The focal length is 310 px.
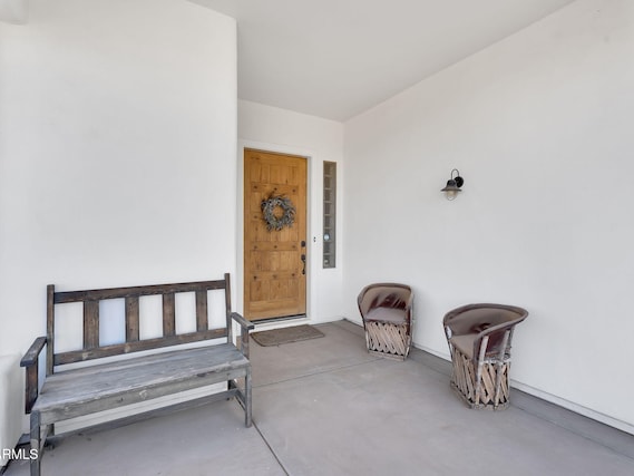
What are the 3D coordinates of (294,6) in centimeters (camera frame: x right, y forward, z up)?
(-17, 234, 174)

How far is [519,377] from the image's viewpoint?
8.46ft

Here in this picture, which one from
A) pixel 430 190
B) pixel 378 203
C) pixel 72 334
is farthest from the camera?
pixel 378 203

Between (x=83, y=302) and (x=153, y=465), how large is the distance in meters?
1.08

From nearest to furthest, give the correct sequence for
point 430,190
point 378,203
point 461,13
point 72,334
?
point 72,334
point 461,13
point 430,190
point 378,203

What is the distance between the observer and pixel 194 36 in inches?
93.2

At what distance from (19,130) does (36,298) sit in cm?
101

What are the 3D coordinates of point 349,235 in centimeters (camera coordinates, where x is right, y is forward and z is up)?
(47, 459, 3)

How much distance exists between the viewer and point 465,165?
3009 millimetres

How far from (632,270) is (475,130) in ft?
5.24

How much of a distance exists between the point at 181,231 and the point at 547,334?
2898mm

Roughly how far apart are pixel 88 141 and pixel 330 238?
3.24m

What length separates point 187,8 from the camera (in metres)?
2.33

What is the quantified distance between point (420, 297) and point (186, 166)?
267cm

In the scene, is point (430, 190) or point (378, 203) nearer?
point (430, 190)

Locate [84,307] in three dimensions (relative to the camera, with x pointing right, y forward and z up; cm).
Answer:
(-151, 201, -45)

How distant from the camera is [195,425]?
6.89 feet

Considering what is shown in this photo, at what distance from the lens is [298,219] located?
446 cm

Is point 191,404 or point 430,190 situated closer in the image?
point 191,404

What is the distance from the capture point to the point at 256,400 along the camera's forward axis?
242 centimetres

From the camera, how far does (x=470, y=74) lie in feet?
9.69

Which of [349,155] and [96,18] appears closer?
[96,18]

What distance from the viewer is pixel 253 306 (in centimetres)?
415
